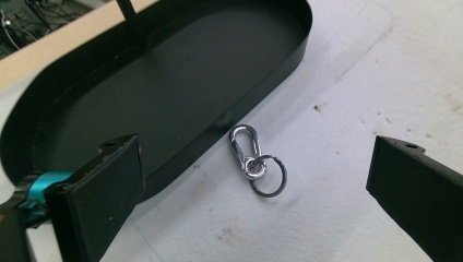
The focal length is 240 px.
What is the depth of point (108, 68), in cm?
24.2
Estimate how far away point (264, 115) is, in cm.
20.8
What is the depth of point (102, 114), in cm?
21.7
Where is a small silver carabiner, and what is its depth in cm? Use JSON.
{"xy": [246, 161], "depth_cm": 18.2}
